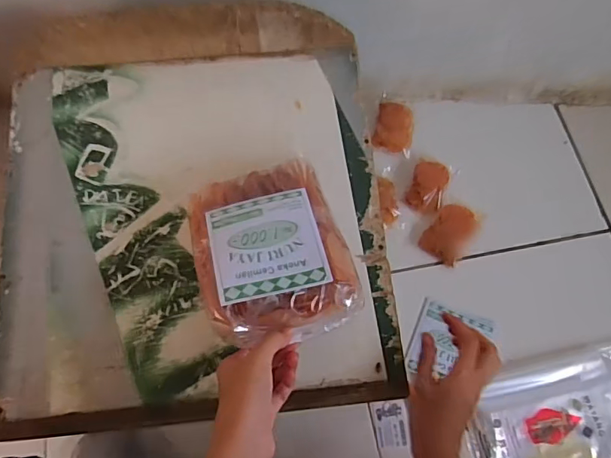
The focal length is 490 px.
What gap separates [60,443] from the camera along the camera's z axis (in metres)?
0.609

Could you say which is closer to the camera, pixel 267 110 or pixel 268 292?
pixel 268 292

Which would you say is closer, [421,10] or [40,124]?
[40,124]

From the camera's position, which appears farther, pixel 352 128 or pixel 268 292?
pixel 352 128

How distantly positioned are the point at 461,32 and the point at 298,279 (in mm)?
474

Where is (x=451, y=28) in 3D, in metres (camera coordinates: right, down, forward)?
(0.202, -0.277, 0.677)

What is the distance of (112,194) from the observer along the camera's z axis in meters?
0.527

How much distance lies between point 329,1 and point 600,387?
22.93 inches

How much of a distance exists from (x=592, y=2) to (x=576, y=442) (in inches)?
21.91

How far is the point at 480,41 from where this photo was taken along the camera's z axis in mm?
693

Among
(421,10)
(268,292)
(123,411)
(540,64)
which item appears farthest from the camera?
(540,64)

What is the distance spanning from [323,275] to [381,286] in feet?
0.348

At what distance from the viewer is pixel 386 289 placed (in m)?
0.500

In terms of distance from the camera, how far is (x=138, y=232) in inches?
20.26

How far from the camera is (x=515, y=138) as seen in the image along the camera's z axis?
2.637ft

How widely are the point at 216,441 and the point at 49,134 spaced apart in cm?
39.3

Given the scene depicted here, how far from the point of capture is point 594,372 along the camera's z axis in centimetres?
61.6

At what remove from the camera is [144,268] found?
1.647ft

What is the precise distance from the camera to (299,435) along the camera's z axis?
2.015 ft

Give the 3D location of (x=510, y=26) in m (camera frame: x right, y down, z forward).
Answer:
(0.281, -0.277, 0.672)

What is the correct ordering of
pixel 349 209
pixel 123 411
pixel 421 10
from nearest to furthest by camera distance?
pixel 123 411
pixel 349 209
pixel 421 10

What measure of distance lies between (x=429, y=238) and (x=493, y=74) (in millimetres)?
278

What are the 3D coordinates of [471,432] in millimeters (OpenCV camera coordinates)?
(202, 248, 596)
